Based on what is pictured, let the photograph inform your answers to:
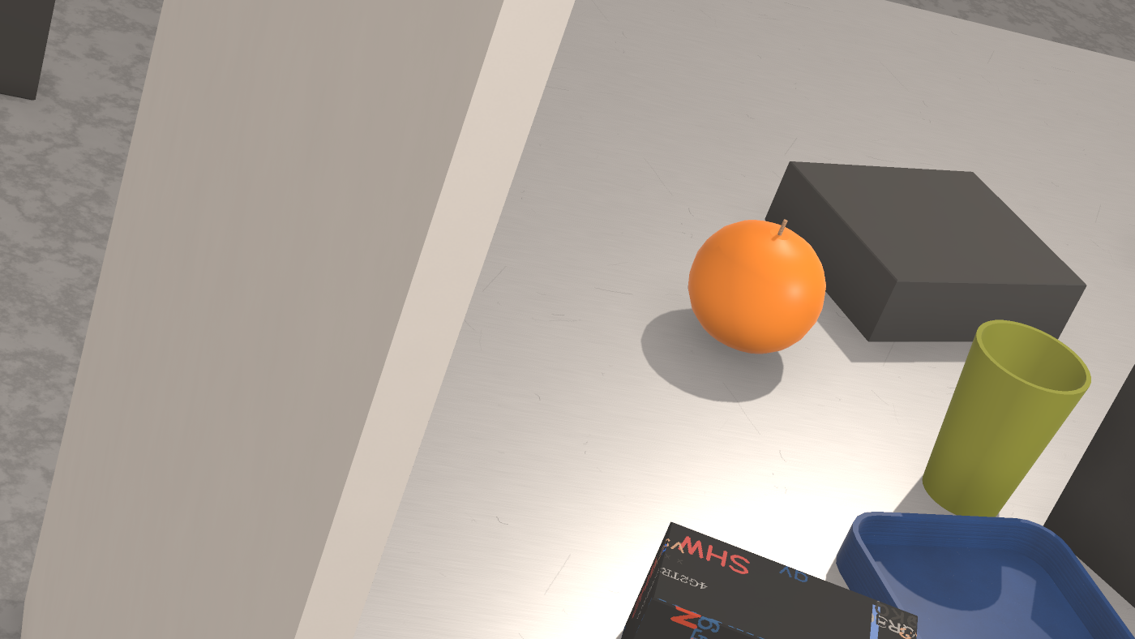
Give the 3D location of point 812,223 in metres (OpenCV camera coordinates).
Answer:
(0.165, -0.064, 1.355)

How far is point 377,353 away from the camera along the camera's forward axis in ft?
2.148

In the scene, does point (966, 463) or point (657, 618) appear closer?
point (657, 618)

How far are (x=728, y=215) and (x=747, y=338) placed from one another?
0.200 meters

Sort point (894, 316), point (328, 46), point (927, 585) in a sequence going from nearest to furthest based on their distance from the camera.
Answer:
point (328, 46)
point (927, 585)
point (894, 316)

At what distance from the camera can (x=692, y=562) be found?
0.930 m

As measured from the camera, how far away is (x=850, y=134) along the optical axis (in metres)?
1.573

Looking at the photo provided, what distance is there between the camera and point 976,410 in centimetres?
113.3

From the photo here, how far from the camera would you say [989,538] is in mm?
1138

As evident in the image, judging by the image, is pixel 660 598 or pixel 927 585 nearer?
pixel 660 598

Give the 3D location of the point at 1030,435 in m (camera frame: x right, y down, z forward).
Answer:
(0.259, 0.065, 1.128)

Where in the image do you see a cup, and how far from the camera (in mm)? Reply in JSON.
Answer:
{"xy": [1002, 416], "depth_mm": 1123}

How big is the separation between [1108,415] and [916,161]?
462 mm

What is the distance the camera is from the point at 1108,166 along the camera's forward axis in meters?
1.686

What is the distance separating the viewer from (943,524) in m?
1.118

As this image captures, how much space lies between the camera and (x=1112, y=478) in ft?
3.761

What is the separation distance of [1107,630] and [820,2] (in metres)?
0.835

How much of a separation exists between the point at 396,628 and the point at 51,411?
1.550 m
